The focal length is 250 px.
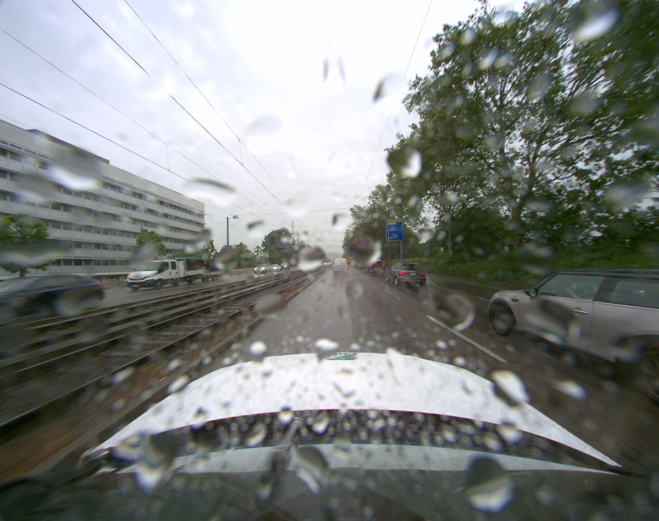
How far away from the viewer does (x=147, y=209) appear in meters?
66.3

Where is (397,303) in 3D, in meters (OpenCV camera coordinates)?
(2.26, 1.57, 8.75)

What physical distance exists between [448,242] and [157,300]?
26.1 meters

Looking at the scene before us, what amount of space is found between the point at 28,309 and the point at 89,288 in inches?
77.3

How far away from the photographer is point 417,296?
13.6m

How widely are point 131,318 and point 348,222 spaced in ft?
113

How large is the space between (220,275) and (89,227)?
149 feet

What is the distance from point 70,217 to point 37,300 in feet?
190

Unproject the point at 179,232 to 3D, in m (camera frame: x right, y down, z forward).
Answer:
(-49.30, -8.27, 78.76)

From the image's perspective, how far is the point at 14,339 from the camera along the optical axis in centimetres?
581

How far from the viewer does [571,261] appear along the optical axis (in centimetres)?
1078

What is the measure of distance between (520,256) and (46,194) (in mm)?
70558

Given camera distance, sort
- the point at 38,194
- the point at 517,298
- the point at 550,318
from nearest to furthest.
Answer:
the point at 550,318 < the point at 517,298 < the point at 38,194

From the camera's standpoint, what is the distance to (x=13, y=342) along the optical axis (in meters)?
5.69

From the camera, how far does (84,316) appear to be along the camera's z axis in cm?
845

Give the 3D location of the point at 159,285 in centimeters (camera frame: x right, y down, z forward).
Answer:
(-1280, 190, 1810)

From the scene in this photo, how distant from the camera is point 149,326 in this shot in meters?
6.77

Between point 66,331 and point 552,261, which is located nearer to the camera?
point 66,331

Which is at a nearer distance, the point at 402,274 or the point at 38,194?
the point at 402,274

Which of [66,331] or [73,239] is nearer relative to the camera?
[66,331]

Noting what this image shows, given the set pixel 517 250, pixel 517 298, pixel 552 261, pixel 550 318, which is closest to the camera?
pixel 550 318

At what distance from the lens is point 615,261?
9.09 m

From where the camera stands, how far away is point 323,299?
380 inches
